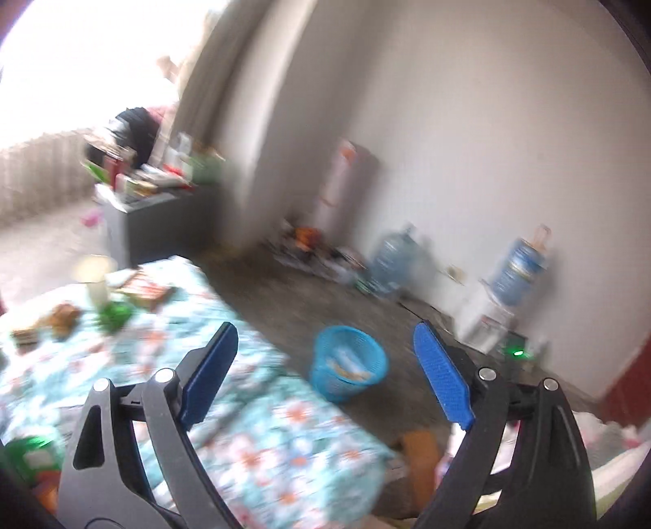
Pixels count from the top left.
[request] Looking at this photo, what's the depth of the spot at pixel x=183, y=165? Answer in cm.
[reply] Maybe 104.9 centimeters.
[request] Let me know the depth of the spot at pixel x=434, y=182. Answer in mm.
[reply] Roughly 1437 millimeters from the viewpoint.
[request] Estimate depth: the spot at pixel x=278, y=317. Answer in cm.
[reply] Around 114.7 centimeters.
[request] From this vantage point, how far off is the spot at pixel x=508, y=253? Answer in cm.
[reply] Somewhere near 126.5 centimeters.
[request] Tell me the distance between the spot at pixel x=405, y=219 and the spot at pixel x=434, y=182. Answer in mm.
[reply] Around 320 millimeters, point to point.
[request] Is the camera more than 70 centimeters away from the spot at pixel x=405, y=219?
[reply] yes
